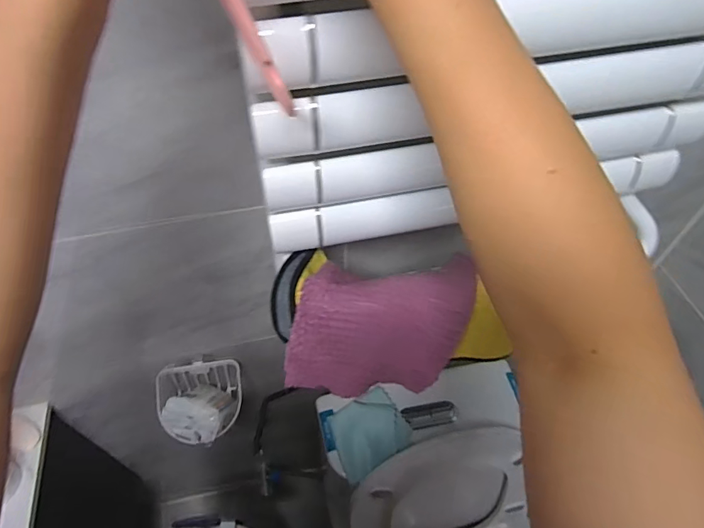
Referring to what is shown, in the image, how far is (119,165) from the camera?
45.1 cm

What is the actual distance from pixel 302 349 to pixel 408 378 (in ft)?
0.404

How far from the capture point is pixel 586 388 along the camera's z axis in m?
0.231

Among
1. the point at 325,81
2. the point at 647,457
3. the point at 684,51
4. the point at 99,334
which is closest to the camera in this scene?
the point at 647,457

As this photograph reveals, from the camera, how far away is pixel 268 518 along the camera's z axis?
1322 millimetres

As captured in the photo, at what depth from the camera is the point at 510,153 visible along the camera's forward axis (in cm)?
21.5

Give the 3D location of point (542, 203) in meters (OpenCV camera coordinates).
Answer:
(0.087, -0.028, 0.219)

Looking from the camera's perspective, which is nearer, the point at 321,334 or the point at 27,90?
the point at 27,90

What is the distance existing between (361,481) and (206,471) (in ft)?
2.347

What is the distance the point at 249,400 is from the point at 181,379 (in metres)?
0.533

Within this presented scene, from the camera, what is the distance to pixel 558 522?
0.219 metres

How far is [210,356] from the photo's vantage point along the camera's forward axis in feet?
2.542

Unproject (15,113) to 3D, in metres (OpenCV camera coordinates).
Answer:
(-0.140, -0.063, 0.187)

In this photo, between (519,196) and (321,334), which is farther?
(321,334)

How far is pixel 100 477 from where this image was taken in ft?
3.810

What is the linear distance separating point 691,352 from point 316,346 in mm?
781

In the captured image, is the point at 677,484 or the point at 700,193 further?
the point at 700,193

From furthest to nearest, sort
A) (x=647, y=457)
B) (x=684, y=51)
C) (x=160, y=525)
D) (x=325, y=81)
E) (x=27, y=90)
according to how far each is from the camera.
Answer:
1. (x=160, y=525)
2. (x=684, y=51)
3. (x=325, y=81)
4. (x=647, y=457)
5. (x=27, y=90)

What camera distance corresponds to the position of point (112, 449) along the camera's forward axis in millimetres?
937

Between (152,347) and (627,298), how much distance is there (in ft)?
2.270

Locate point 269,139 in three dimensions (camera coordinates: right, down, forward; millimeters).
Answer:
(-65, -97, 361)

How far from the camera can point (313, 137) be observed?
1.191ft

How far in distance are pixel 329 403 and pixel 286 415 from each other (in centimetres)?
55.2
